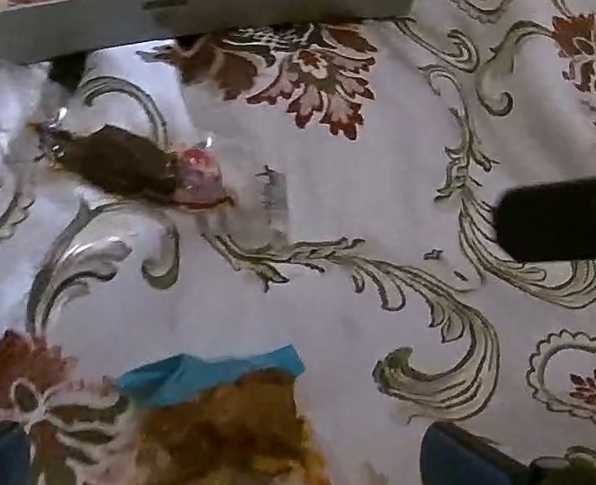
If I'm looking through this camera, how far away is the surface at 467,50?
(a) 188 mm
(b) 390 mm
(b) 390 mm
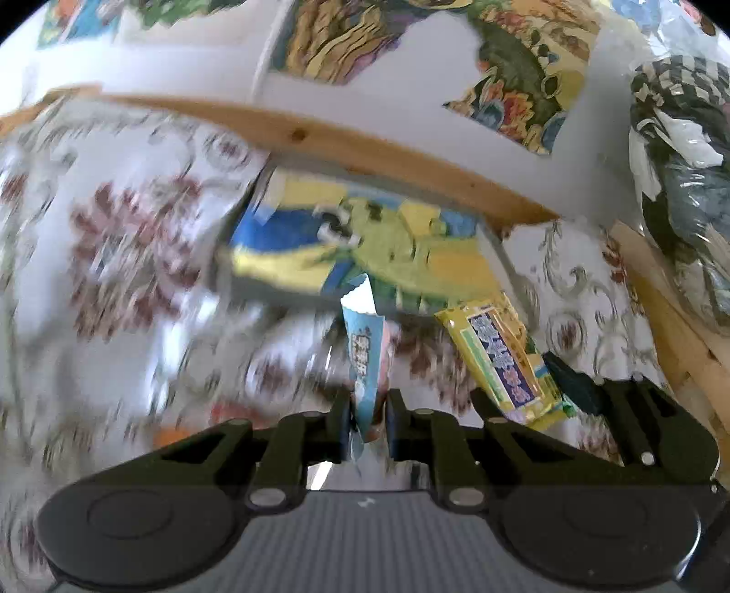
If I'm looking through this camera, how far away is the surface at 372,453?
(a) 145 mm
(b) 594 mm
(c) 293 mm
(c) 293 mm
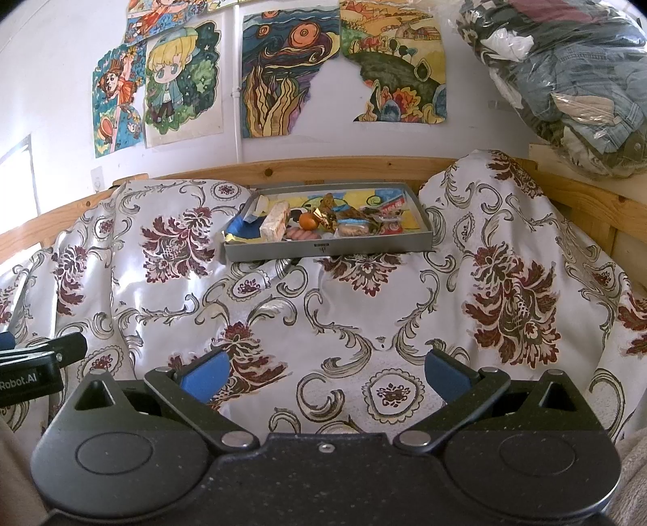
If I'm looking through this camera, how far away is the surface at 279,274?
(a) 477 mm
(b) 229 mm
(a) 477 mm
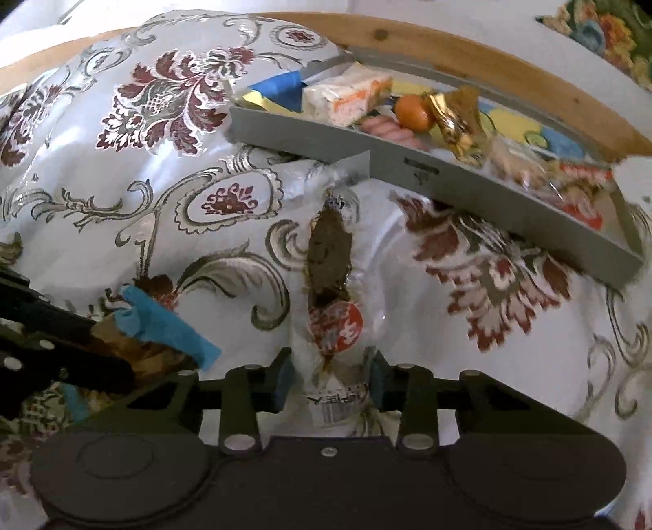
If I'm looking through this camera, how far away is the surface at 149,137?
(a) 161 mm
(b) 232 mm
(b) 232 mm
